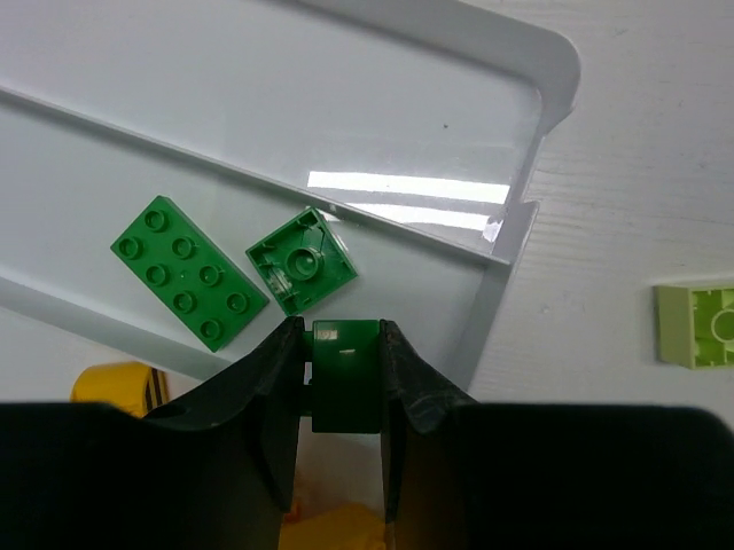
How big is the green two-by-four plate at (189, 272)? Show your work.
Actual size ≈ 6.4 cm
Opposite edges: (136, 220), (243, 328)
Size in the image = √((243 − 136)² + (328 − 220)²) = 152 px
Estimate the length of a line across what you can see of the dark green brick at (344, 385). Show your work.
Actual size ≈ 3.3 cm
Opposite edges: (344, 320), (344, 432)
Size in the image = 432 − 320 = 112 px
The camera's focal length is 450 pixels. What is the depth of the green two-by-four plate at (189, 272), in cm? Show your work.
Depth = focal length × actual size / size in the image = 450 × 6.4 / 152 = 18.9 cm
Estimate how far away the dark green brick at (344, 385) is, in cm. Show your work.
Depth = focal length × actual size / size in the image = 450 × 3.3 / 112 = 13.3 cm
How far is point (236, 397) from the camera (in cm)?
8.2
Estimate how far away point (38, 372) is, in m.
0.203
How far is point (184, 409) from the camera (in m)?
0.075
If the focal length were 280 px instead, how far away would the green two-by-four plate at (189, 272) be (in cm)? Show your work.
Depth = focal length × actual size / size in the image = 280 × 6.4 / 152 = 11.8 cm
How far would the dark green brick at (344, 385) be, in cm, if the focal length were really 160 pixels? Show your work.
Depth = focal length × actual size / size in the image = 160 × 3.3 / 112 = 4.7 cm
